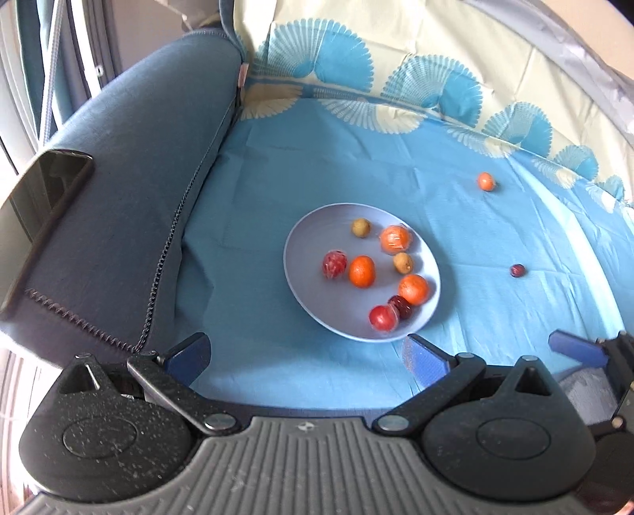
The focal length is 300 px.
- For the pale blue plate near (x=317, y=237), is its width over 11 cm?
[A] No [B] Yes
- [B]
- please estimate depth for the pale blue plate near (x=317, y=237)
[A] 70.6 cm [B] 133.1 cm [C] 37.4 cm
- [C]
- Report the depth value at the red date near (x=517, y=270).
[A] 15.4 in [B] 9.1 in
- [A]
